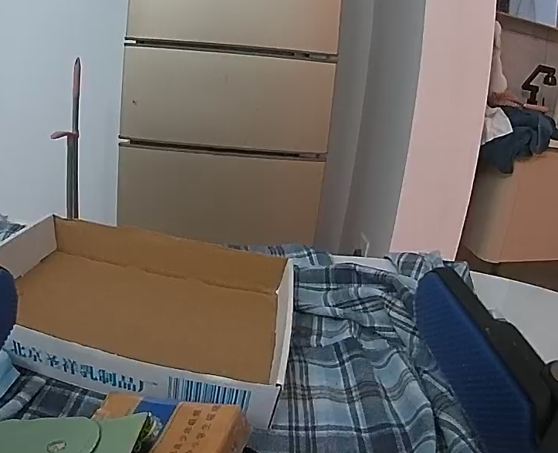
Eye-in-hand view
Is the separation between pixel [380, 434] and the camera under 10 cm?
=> No
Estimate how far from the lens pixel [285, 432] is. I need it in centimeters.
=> 28.2 cm
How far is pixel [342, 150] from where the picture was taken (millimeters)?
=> 1733 mm
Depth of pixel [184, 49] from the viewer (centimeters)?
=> 104.9 cm
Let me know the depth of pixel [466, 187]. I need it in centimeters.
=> 135.3 cm
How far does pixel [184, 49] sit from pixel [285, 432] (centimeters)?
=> 96.9 cm
